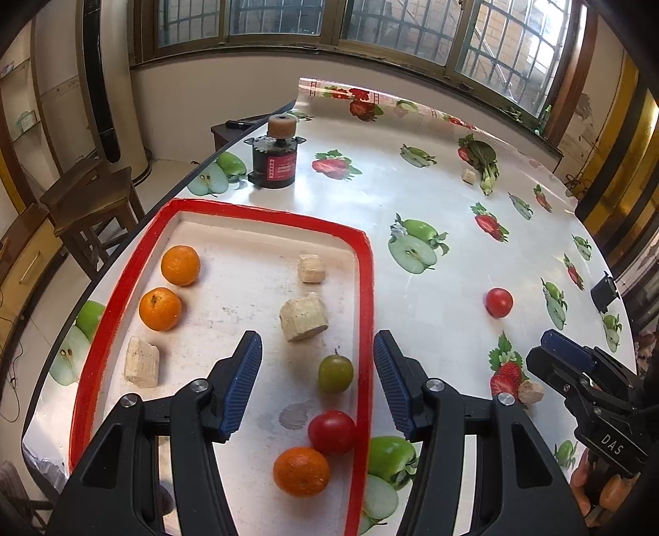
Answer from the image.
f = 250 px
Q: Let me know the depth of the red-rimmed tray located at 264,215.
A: 9.2 in
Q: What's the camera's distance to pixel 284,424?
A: 6.1 in
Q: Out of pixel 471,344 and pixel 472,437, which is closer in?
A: pixel 472,437
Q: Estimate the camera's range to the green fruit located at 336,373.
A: 6.4 in
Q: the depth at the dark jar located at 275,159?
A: 11.0 in
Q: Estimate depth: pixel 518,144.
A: 36.5 in
